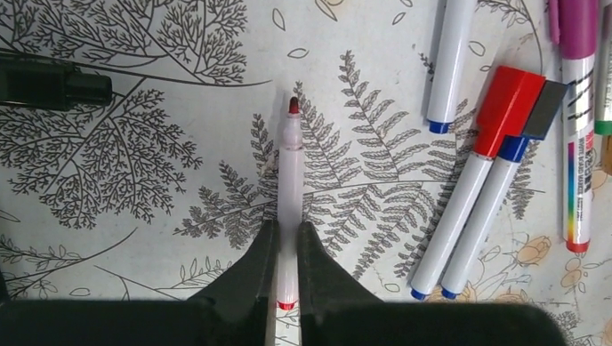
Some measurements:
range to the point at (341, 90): 14 centimetres
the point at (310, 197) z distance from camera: 15 centimetres
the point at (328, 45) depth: 13 centimetres
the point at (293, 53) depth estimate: 13 centimetres
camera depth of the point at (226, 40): 12 centimetres
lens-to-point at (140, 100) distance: 12 centimetres
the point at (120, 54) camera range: 11 centimetres
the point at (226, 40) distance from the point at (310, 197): 7 centimetres
